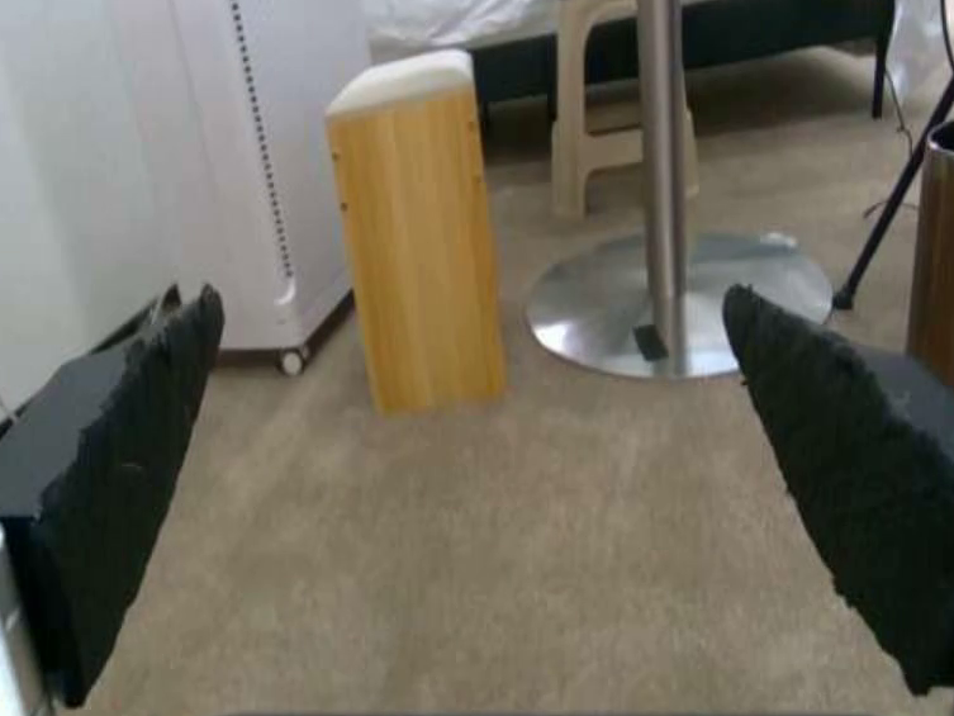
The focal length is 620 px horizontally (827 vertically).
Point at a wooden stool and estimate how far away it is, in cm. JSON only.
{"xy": [402, 122], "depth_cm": 90.9}
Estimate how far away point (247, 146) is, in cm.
109.7
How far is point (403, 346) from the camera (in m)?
1.01
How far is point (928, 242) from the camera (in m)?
0.78
